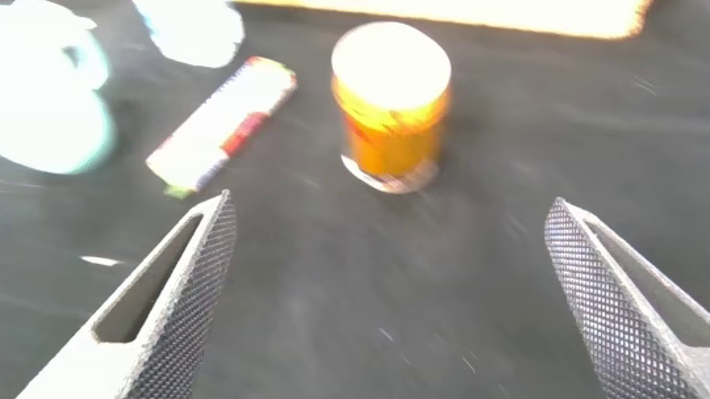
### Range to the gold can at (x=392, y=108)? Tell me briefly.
The distance from the camera to the gold can at (x=392, y=108) is 0.235 m.

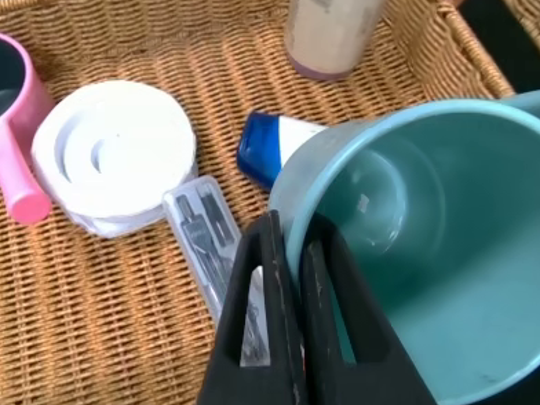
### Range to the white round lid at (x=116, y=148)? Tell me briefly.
The distance from the camera to the white round lid at (x=116, y=148) is 0.296 m.

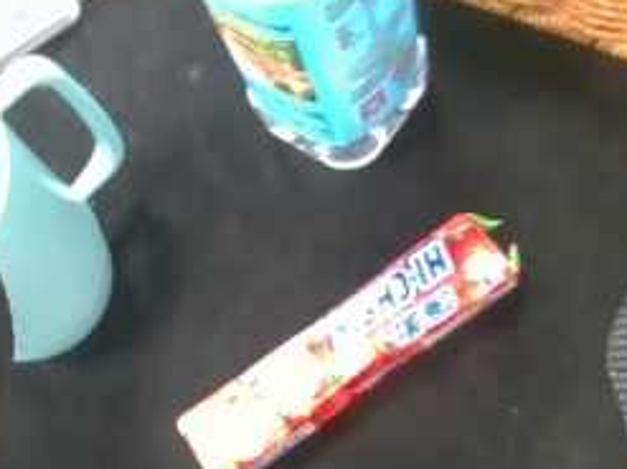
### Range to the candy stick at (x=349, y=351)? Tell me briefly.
The distance from the camera to the candy stick at (x=349, y=351) is 0.284 m.

